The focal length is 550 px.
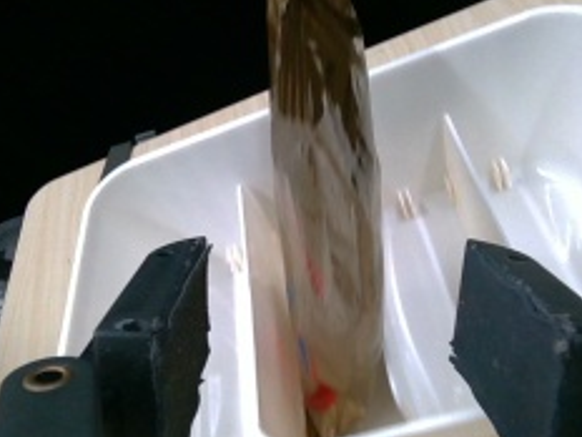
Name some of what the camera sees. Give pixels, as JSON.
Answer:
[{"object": "brown packet", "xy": [324, 189]}]

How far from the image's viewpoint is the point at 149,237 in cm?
28.3

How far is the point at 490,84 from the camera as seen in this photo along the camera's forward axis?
25.0cm

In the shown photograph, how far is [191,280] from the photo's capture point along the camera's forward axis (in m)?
0.087

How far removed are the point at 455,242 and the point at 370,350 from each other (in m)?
0.107

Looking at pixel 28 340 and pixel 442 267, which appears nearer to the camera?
pixel 442 267

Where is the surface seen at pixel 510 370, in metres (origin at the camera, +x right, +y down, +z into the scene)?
(0.035, 0.024, 0.085)

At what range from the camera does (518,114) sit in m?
0.263

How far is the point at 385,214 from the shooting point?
0.983ft

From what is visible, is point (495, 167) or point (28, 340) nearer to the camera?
point (495, 167)

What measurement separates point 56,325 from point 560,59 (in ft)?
1.054

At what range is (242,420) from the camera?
10.34 inches

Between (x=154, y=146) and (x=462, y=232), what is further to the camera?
(x=154, y=146)

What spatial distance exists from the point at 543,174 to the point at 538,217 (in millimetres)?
24

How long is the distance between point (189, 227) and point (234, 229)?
2.5cm

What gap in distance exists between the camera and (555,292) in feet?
0.268

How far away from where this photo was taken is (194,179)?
0.274 meters

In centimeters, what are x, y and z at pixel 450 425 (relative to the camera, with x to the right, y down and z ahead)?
(5.4, 7.0, 18.2)
